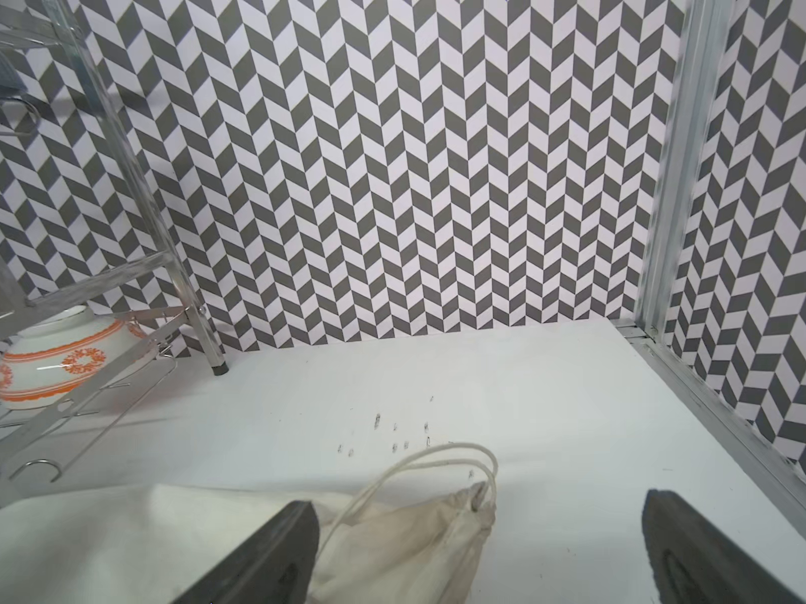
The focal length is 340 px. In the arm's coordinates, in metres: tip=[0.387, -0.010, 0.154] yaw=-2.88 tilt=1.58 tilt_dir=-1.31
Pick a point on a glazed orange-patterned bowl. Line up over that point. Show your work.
Glazed orange-patterned bowl: pixel (61, 351)
Spot straight below the gripper: below the picture
Offset right in the picture ~ -0.373 m
Offset up in the picture ~ 0.203 m
Picture right, in the arm's axes = (cos(yaw), sin(yaw)) = (cos(-2.88), sin(-2.88)) = (-0.966, -0.259)
Picture up, in the arm's axes = (-sin(yaw), cos(yaw)) = (0.259, -0.966)
Move = offset right * picture right + offset up * picture up = -0.373 * (-0.966, -0.259) + 0.203 * (0.259, -0.966) = (0.413, -0.099) m
Goal = tip + move = (0.387, -0.010) + (0.413, -0.099) = (0.800, -0.109) m
Length of the move = sqrt(0.413**2 + (-0.099)**2) = 0.425 m
Lined up before the move (within 0.02 m)? 0.425 >= 0.02, so no
